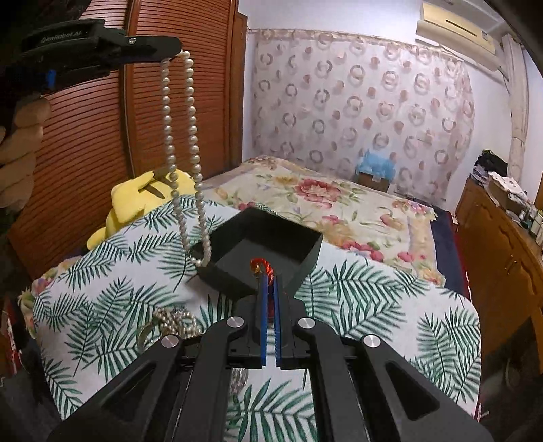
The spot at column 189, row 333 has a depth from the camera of 209 millimeters.
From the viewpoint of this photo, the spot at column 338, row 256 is 322 millimeters away.
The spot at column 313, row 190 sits 1193 millimeters from the camera.
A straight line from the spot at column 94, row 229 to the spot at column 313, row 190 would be 1178 millimeters long.
